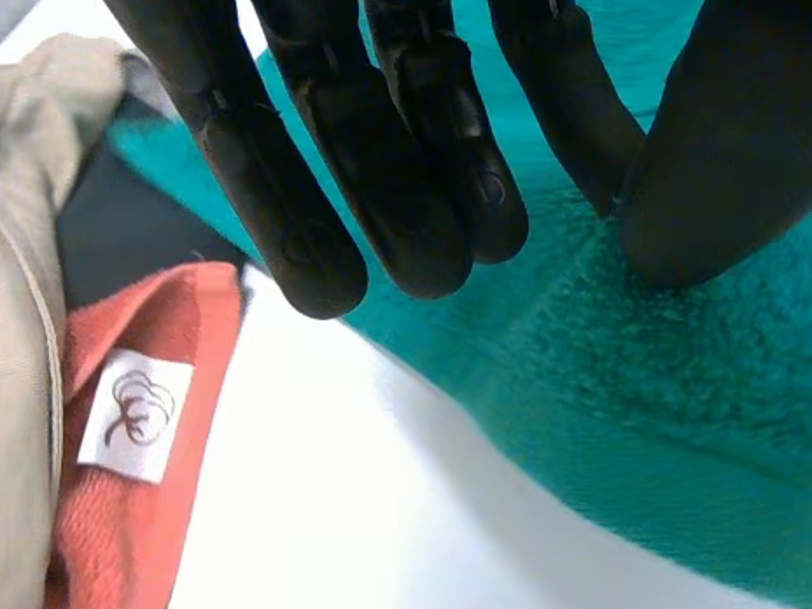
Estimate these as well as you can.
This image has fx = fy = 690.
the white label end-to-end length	49mm
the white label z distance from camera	275mm
